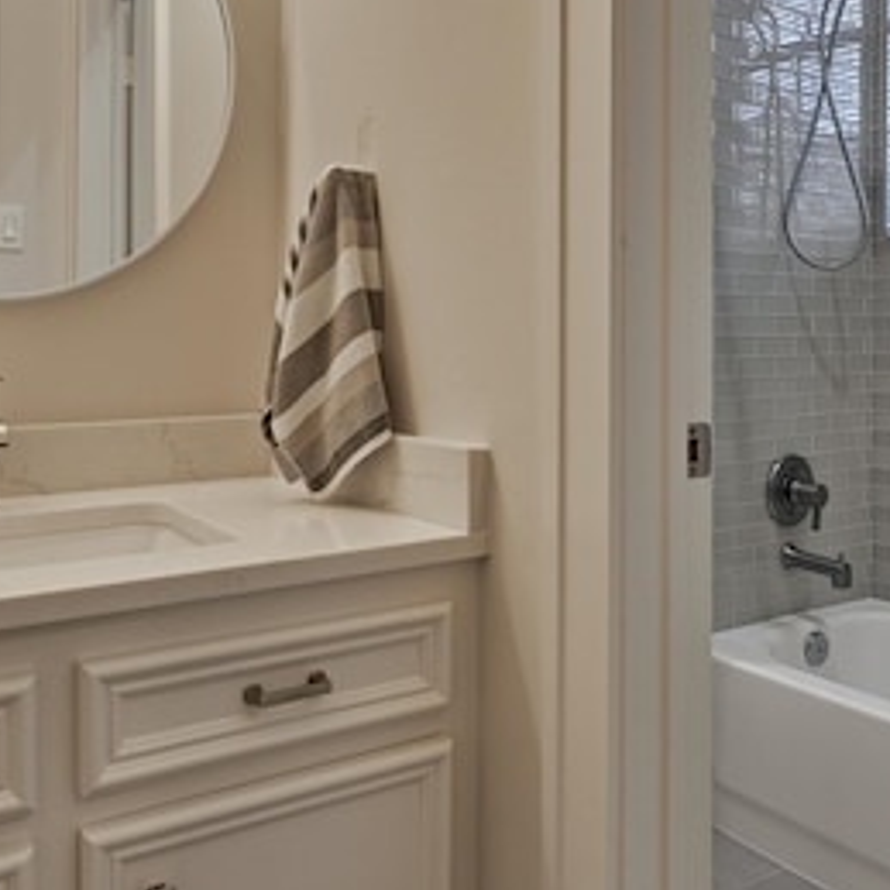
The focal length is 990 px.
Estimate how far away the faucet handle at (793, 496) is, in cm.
240.0
